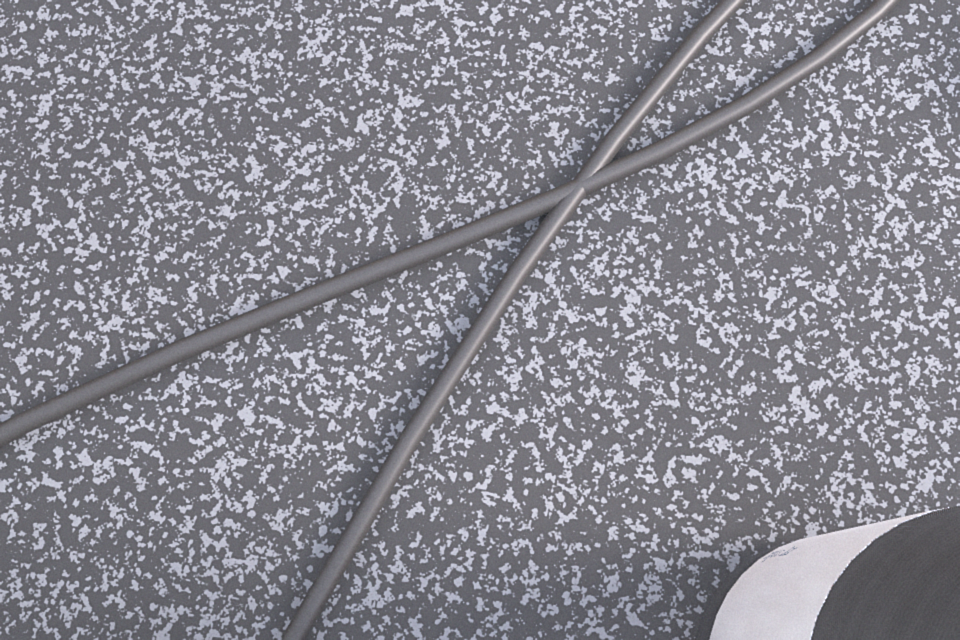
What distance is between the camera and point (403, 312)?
239mm

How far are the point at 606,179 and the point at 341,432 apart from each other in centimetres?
7.8

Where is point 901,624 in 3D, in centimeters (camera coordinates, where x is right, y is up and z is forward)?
(4.8, -3.5, 12.7)

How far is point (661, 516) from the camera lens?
0.229m

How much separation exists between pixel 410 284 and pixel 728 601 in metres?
0.092

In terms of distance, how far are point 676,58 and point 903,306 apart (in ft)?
0.240

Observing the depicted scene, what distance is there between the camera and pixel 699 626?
0.222 meters

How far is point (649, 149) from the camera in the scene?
0.244m

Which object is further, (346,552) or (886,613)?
(346,552)

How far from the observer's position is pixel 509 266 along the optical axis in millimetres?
239

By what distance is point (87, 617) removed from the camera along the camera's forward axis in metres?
0.224

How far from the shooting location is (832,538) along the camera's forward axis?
0.177 metres

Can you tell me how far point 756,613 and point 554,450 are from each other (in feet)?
0.207

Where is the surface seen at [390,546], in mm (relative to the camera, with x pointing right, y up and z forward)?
(-18, -46, 227)

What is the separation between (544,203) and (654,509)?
6.8cm

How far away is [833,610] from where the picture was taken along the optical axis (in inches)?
5.58

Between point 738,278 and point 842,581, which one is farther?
point 738,278

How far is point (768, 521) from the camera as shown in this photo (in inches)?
8.99

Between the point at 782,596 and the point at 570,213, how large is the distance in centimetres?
10.0

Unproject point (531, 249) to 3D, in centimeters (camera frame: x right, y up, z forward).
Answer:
(1.1, 1.5, 23.8)

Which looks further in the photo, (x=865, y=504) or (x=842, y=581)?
(x=865, y=504)
